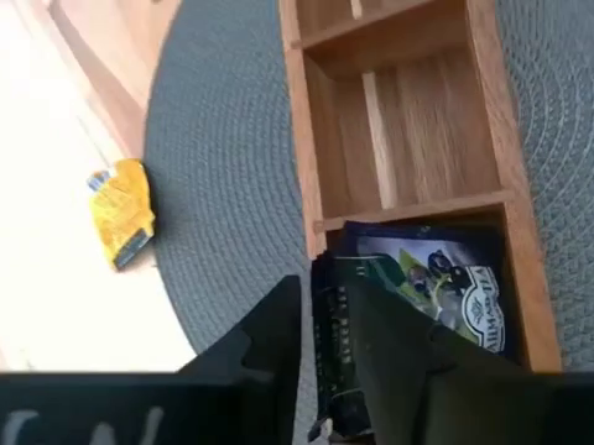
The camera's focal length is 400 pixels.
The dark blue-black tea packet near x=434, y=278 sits 0.14 meters from the camera.
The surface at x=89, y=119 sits 0.30 meters from the camera.
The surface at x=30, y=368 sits 0.31 meters from the camera.
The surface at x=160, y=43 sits 0.27 meters from the camera.
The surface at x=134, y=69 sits 0.28 meters from the camera.
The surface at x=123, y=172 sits 0.26 meters from the camera.
